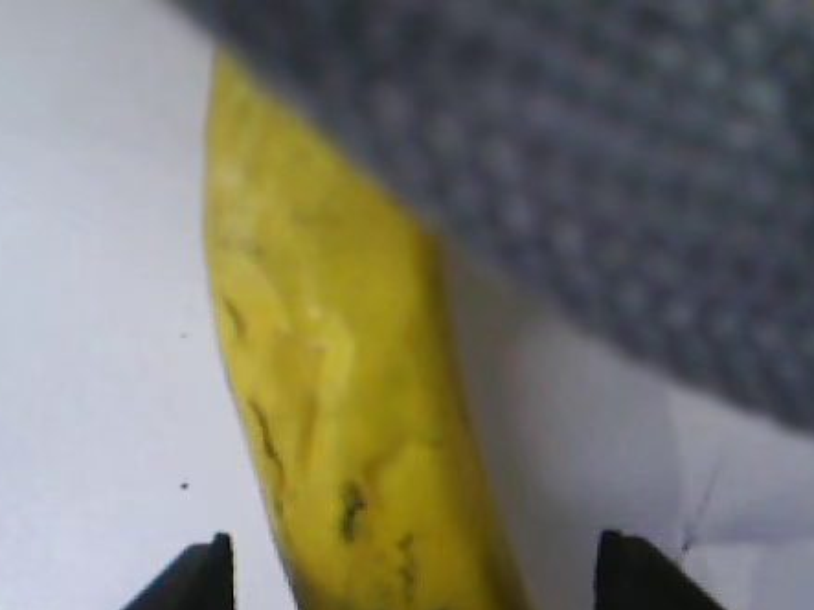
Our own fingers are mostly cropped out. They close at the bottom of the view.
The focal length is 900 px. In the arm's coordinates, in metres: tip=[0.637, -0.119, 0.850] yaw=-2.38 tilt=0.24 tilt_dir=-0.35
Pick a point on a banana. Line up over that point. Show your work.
Banana: pixel (377, 553)
Spot straight below the gripper: (409, 596)
Offset right in the image ≈ -0.003 m
Offset up in the image ≈ 0.010 m
Image right, in the arm's axes = (cos(yaw), sin(yaw)) = (cos(-2.38), sin(-2.38)) = (-0.724, -0.690)
Image up, in the arm's axes = (-sin(yaw), cos(yaw)) = (0.690, -0.724)
Move = offset right × image right + offset up × image up = -0.003 × (-0.724, -0.690) + 0.010 × (0.690, -0.724) = (0.009, -0.005) m
Goal = tip + move = (0.637, -0.119) + (0.009, -0.005) = (0.646, -0.124) m
Length of the move = √(0.009² + (-0.005)²) = 0.010 m
Lined up before the move (within 0.02 m)? 0.010 < 0.02, so yes
